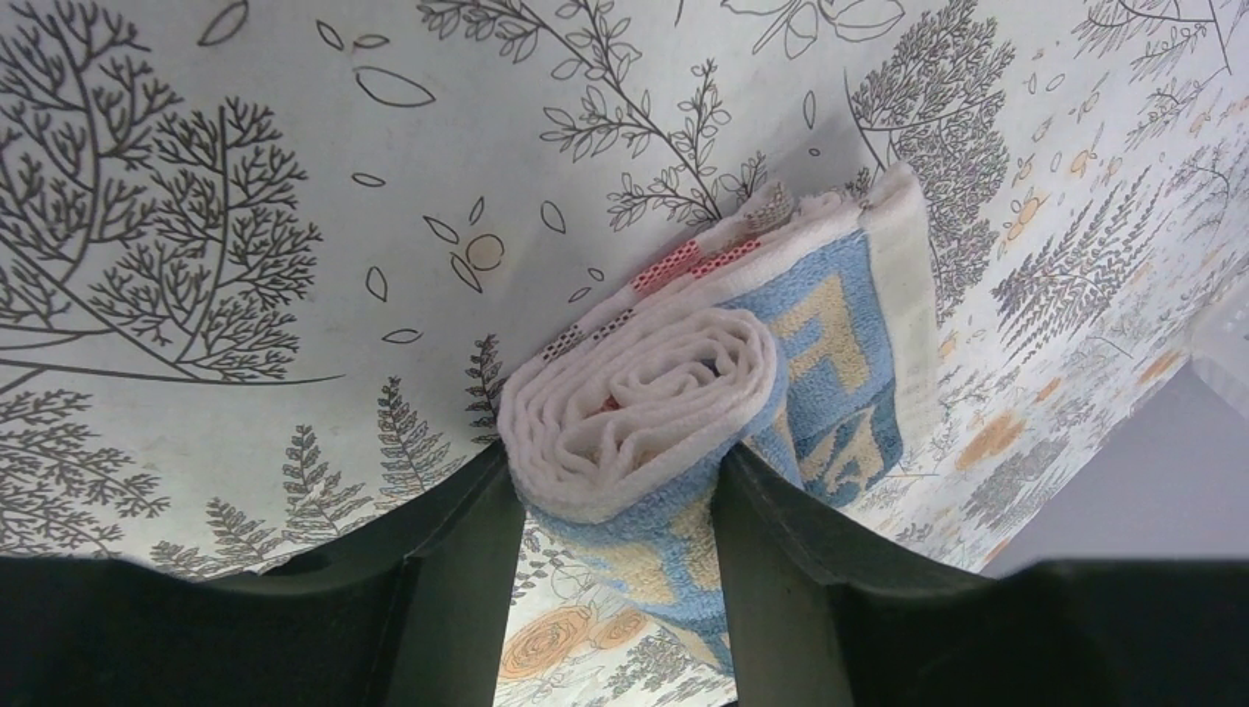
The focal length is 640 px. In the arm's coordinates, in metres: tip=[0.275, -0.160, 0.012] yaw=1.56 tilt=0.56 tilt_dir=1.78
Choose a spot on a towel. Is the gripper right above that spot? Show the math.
Towel: at (760, 345)
Spot straight below the gripper: (616, 442)
Offset right in the image ≈ 0.024 m
Offset up in the image ≈ 0.033 m
Image right, in the arm's axes = (cos(yaw), sin(yaw)) = (cos(1.56), sin(1.56)) = (0.011, 1.000)
Image up, in the arm's axes = (-sin(yaw), cos(yaw)) = (-1.000, 0.011)
Move = offset right × image right + offset up × image up = 0.024 × (0.011, 1.000) + 0.033 × (-1.000, 0.011) = (-0.033, 0.024) m
Target = tip + move = (0.275, -0.160) + (-0.033, 0.024) = (0.242, -0.136) m
Length of the move = √((-0.033)² + 0.024²) = 0.041 m
Lined up (within 0.02 m)? 0.041 ≥ 0.02, so no
